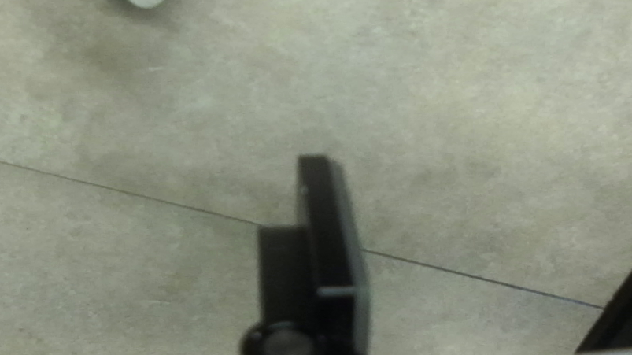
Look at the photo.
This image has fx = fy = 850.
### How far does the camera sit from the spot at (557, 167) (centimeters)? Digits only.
30.3

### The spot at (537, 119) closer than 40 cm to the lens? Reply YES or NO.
YES

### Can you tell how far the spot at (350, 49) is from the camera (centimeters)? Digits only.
26.5

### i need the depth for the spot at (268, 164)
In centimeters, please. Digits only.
28.3

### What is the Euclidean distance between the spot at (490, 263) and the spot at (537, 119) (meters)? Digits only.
0.062

